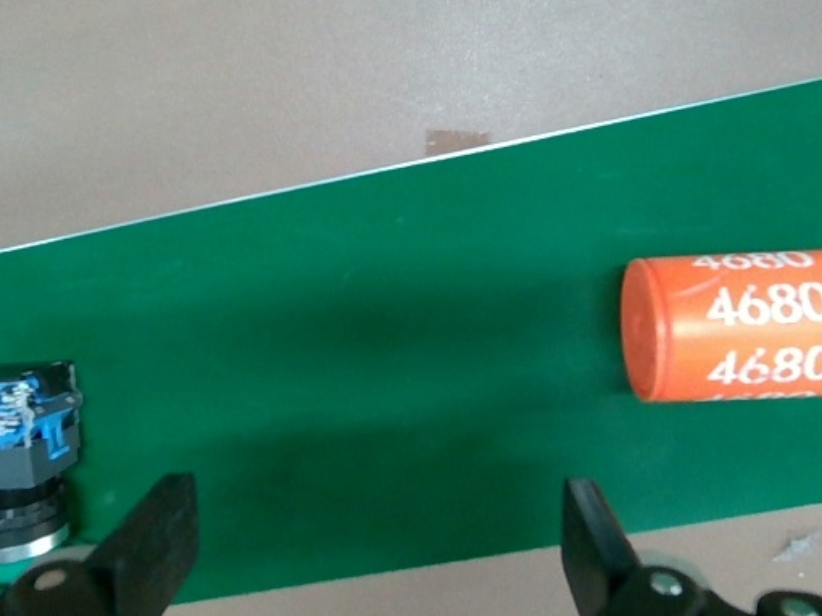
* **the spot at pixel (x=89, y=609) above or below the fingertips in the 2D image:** below
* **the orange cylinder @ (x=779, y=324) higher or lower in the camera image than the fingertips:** higher
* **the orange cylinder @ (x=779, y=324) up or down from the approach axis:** up
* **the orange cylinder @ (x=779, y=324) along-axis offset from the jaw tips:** 1.6 cm
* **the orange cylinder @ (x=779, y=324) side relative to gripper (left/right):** right
